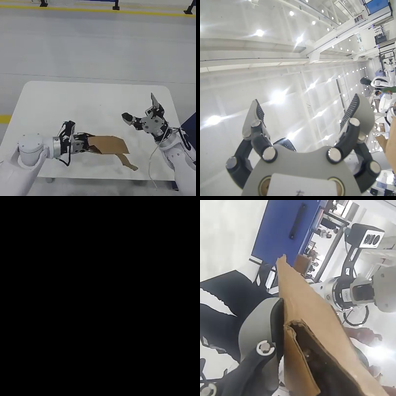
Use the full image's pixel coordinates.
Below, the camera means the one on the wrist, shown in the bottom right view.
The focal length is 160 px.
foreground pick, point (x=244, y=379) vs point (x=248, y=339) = Point (x=244, y=379)
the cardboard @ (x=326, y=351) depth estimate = 81 millimetres
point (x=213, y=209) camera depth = 296 millimetres
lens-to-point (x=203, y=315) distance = 766 millimetres
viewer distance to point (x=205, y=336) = 763 millimetres
